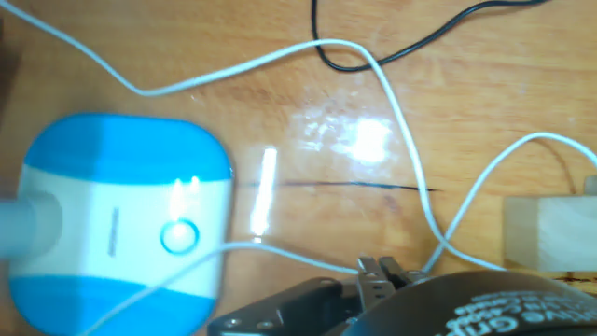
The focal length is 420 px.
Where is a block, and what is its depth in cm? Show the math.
Pixel: (550, 223)
Endpoints: (550, 197), (550, 271)
Span in pixels = 271 − 197 = 74 px
True span ≈ 4.7 cm
Depth = focal length × true span ÷ span in pixels = 420 × 4.7 ÷ 74 = 26.7 cm
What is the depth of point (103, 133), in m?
0.313
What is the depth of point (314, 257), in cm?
32.9
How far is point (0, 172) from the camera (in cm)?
34.3
